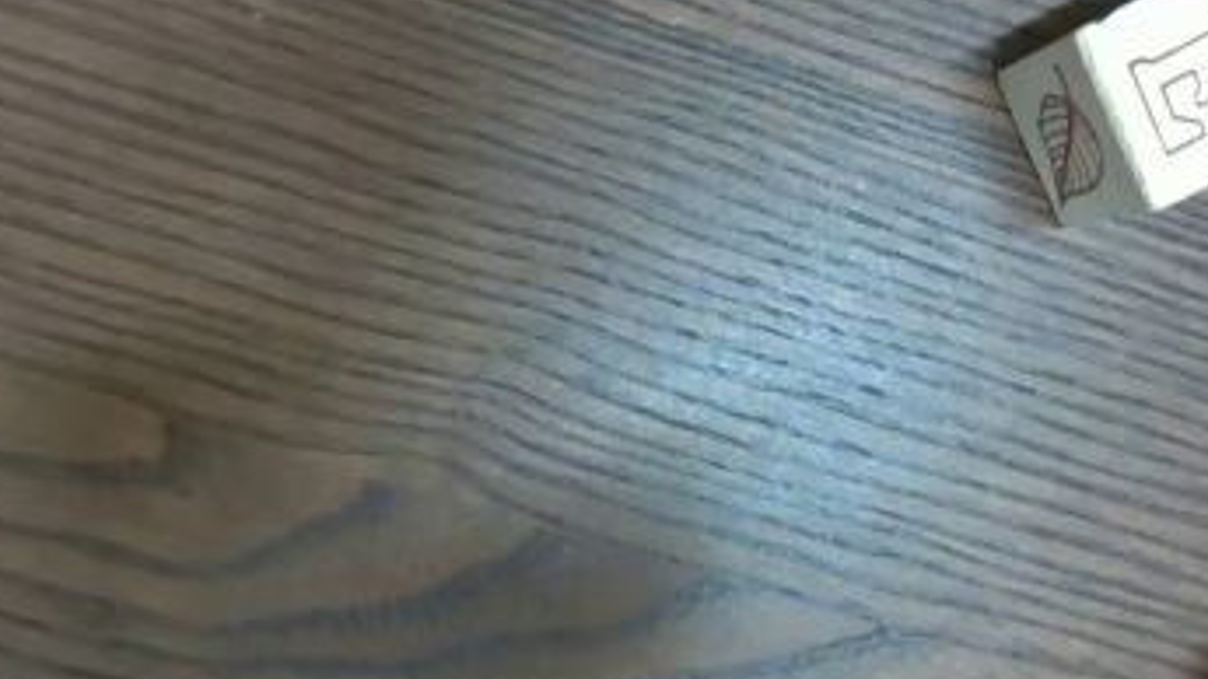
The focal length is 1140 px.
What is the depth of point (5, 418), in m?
0.194
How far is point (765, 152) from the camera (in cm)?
19.8
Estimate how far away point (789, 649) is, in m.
0.207
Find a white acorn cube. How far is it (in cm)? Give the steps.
Position in the image: (1160, 99)
Edges: (1120, 13), (1207, 188)
Size in pixels = sqrt((1207 - 1120)**2 + (188 - 13)**2) = 195 px
Real size ~ 3.0 cm
Distance from the camera = focal length * real size / size in pixels = 1140 * 3.0 / 195 = 17.5 cm
